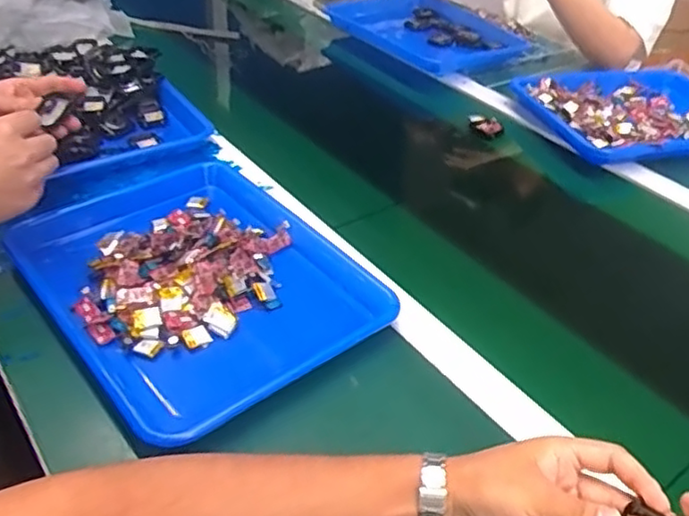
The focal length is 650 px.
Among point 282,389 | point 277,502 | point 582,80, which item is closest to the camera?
point 277,502

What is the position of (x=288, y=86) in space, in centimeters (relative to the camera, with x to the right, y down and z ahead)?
(-12.6, -38.7, 148.2)

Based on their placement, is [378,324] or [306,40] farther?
[306,40]

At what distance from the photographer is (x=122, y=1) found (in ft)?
4.032

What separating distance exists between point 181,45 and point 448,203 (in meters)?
0.665

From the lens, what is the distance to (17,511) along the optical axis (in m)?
0.361

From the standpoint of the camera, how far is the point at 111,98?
33.86 inches

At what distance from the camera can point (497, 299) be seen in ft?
2.347

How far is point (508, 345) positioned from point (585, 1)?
616mm

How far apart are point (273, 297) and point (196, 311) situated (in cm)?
7.2

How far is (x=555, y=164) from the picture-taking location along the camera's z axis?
35.42 inches

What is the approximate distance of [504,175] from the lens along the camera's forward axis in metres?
1.350

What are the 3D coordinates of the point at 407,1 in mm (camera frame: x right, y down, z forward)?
(120, -493, 1249)

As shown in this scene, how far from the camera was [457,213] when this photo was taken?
1.463 metres

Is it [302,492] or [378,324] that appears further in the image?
[378,324]

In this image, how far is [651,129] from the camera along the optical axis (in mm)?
887

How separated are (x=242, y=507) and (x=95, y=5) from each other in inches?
37.62

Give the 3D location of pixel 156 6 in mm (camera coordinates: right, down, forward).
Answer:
(-370, -498, 1317)

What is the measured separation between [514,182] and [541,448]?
1.017 m

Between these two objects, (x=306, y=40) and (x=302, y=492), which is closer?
(x=302, y=492)

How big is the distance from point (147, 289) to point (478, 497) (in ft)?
1.118

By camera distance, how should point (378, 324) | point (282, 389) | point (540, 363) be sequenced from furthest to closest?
point (540, 363) → point (378, 324) → point (282, 389)

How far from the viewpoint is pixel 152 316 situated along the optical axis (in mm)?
574
